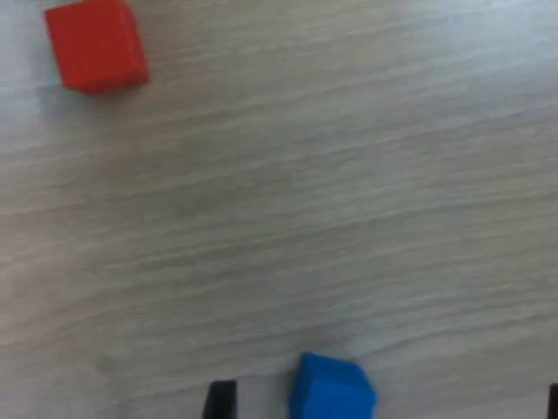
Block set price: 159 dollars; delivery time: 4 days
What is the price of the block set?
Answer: 159 dollars
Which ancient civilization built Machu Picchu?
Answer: The Inca
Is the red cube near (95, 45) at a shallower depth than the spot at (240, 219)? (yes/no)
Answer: yes
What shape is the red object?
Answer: The red object is shaped like a cube.
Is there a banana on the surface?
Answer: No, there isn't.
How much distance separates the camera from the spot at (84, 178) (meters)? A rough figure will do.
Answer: about 0.21 m
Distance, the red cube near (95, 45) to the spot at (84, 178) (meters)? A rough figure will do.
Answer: about 0.05 m
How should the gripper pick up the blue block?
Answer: Grip it gently on opposite sides.
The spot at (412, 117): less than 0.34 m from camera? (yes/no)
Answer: yes
